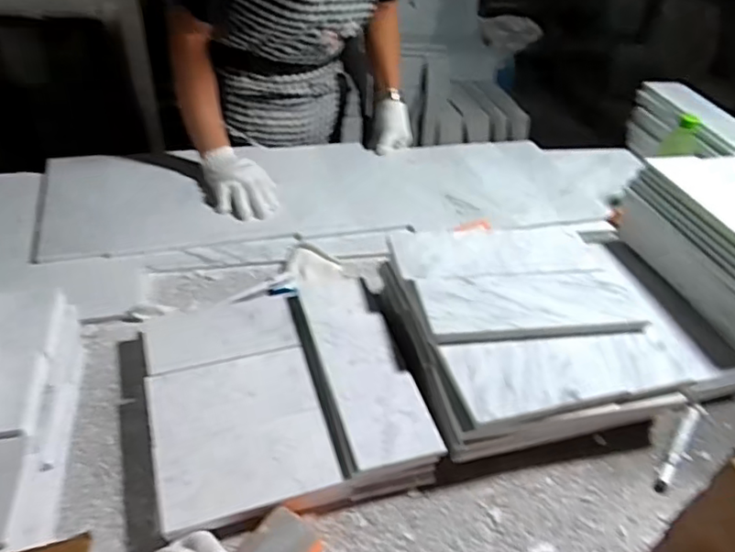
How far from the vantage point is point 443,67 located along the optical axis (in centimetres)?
209.6

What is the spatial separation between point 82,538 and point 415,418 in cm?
36.7

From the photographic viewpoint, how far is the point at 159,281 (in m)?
0.89

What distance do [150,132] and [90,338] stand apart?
134.1 centimetres

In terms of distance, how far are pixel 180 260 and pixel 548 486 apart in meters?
0.63

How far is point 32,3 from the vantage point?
5.478 ft

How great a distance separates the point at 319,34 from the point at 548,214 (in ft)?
1.82

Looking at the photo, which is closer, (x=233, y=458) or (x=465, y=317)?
(x=233, y=458)

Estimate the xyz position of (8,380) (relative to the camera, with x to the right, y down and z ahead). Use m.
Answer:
(-0.371, 0.108, 0.600)

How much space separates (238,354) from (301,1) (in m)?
0.64

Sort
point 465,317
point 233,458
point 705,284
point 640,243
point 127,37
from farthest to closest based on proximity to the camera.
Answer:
1. point 127,37
2. point 640,243
3. point 705,284
4. point 465,317
5. point 233,458

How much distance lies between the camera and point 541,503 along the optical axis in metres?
0.68

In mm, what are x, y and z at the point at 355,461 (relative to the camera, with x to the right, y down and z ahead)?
(-14, 204, 640)

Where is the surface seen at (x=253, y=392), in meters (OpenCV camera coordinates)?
(-0.138, 0.141, 0.702)

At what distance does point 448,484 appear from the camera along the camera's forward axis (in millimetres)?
689

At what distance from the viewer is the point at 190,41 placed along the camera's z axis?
1024 millimetres

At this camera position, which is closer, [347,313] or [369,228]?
[347,313]

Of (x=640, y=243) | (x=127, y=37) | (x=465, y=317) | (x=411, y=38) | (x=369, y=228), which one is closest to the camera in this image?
(x=465, y=317)

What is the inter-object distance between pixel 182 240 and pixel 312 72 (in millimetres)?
468

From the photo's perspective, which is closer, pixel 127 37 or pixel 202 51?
pixel 202 51

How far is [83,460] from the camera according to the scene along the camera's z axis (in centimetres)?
66.8

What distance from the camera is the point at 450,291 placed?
0.78 meters

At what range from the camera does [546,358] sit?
2.403 ft
